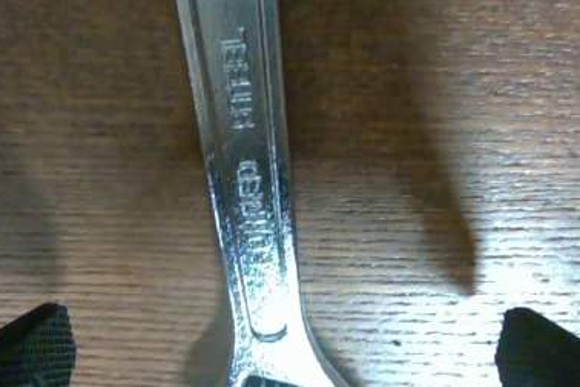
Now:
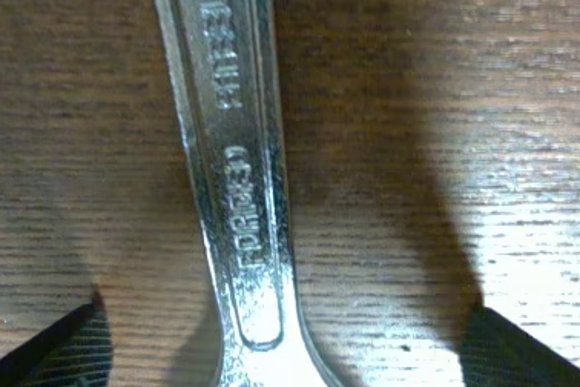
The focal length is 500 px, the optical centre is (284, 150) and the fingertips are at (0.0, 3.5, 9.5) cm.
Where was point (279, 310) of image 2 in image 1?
[285, 305]
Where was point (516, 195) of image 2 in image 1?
[491, 205]
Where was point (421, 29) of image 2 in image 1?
[405, 63]
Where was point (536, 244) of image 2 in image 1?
[510, 248]
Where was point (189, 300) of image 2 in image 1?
[204, 297]
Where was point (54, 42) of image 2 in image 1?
[94, 72]
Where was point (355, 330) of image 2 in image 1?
[351, 326]
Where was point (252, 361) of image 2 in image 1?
[260, 351]
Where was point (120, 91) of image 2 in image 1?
[149, 113]
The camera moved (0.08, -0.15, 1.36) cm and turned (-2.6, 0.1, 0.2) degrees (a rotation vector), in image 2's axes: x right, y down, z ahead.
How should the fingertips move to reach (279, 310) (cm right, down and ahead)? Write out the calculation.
Same point in image 1: (285, 305)
Lens distortion: small
Without the rotation = (285, 305) rotated by (2.6, -0.1, -0.2) degrees = (285, 280)
Shift in y = 280 - 310 = -30 px
Pixels from centre = 280 - 150 = 130 px
Depth = (focal length * move down - pixels from centre * move ahead) / shift = (500 * (-0.15) - 130 * 1.36) / (-30) = (-75 - 176.8) / (-30) = -251.8 / (-30) = 8.4 cm
Right of the camera = (x - centre x) * depth / focal length = (279 - 284) * 8.4 / 500 = -0.1 cm
Down from the camera = (y - centre y) * depth / focal length = (310 - 150) * 8.4 / 500 = 2.7 cm
Offset = (right, down, depth) - fingertips = (-0.1, 2.7, 8.4) - (0.0, 3.5, 9.5) = (-0.1, -0.8, -1.1) cm
If I closed now, would that point be between the fingertips? maybe
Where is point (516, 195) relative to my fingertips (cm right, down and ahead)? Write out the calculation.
Same point in image 1: (491, 205)
Lens distortion: small
Without the rotation = (491, 205) rotated by (2.6, -0.1, -0.2) degrees = (489, 181)
Shift in x = 489 - 516 = -27 px
Pixels from centre = 489 - 284 = 205 px
Depth = (focal length * move right - pixels from centre * move ahead) / shift = (500 * 0.08 - 205 * 1.36) / (-27) = (40 - 278.8) / (-27) = -238.8 / (-27) = 8.8 cm
Right of the camera = (x - centre x) * depth / focal length = (516 - 284) * 8.8 / 500 = 4.1 cm
Down from the camera = (y - centre y) * depth / focal length = (195 - 150) * 8.8 / 500 = 0.8 cm
Offset = (right, down, depth) - fingertips = (4.1, 0.8, 8.8) - (0.0, 3.5, 9.5) = (4.1, -2.7, -0.7) cm
If I closed now, would that point be between the fingertips? no
